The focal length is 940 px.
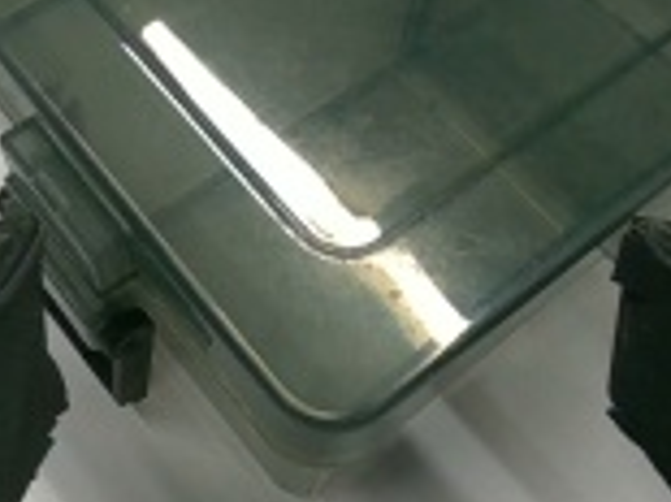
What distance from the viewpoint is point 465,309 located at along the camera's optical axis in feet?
0.321

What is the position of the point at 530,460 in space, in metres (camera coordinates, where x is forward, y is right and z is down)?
(0.137, 0.027, 0.030)

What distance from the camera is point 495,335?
3.98 inches

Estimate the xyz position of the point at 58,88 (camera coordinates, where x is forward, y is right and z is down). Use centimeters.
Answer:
(10.5, -3.2, -1.9)

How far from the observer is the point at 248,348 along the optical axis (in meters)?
0.093

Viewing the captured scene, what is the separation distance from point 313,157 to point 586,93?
3.4 centimetres

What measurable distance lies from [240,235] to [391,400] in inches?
0.90

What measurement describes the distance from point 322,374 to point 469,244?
0.072 feet

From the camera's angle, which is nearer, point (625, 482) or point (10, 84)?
point (10, 84)

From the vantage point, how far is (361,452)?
0.099 m

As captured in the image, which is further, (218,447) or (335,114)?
(218,447)

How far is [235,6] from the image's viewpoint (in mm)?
113

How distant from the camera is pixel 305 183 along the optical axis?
103 millimetres

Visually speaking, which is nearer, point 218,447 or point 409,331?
point 409,331

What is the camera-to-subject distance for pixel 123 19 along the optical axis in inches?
4.32

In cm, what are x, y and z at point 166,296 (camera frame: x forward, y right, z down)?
(10.2, -1.9, 0.5)

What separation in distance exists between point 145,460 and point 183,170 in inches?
1.93

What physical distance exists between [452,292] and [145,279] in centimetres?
3.4

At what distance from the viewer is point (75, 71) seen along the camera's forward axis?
106 mm

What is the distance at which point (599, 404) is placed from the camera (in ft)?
0.465
